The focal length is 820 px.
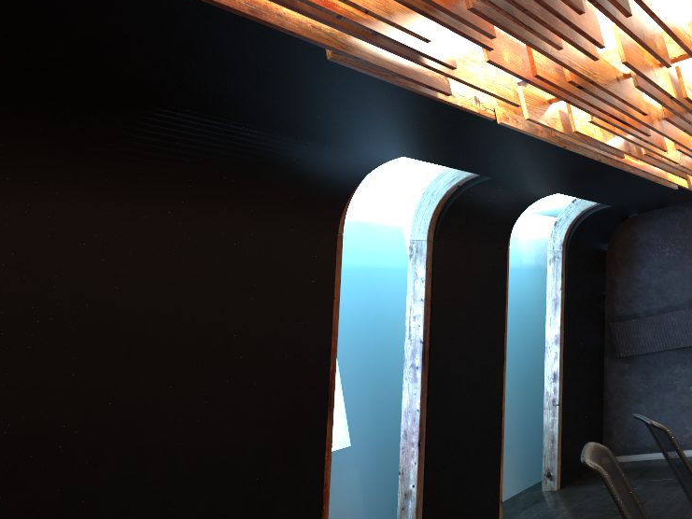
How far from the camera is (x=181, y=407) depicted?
15.6ft

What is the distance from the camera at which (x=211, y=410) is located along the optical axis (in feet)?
16.3

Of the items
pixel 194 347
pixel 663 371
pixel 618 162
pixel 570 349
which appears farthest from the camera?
pixel 663 371

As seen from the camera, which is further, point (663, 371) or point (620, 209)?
point (663, 371)

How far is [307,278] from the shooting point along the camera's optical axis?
565 centimetres

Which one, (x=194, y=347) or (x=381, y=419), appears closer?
(x=194, y=347)

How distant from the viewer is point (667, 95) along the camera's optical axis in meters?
4.73

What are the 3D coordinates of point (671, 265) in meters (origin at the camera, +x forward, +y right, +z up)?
(10.66, 4.21, -0.07)

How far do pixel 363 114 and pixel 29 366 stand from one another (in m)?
2.14

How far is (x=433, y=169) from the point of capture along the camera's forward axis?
27.9ft

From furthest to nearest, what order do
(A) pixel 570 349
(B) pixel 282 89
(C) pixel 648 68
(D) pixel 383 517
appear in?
(A) pixel 570 349 → (D) pixel 383 517 → (C) pixel 648 68 → (B) pixel 282 89

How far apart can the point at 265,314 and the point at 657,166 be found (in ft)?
12.2

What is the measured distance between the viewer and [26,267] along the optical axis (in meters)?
3.86

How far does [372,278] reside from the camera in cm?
845

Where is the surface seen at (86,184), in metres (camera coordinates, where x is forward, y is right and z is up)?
(4.06, -1.29, 0.37)

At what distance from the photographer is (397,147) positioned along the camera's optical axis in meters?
5.36

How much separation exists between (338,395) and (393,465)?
0.97 metres

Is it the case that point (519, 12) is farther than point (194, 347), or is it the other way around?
point (194, 347)

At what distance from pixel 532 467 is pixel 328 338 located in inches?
222

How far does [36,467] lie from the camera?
158 inches

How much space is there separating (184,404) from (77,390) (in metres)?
0.76

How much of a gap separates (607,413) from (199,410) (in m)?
7.68

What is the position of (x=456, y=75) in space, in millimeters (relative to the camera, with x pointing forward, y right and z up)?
(3797, 522, 869)
